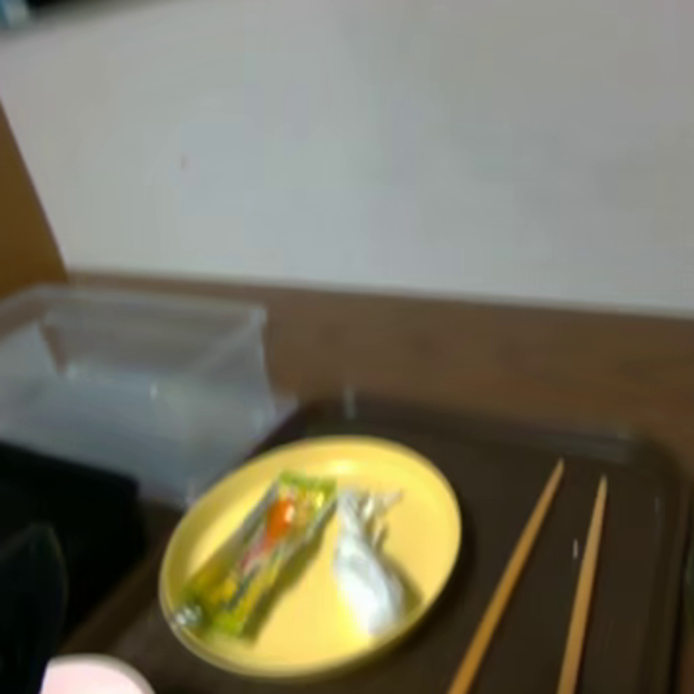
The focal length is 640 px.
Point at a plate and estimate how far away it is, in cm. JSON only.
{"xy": [310, 642], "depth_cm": 34.3}
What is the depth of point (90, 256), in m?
1.019
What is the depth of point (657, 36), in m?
0.499
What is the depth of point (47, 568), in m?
0.091
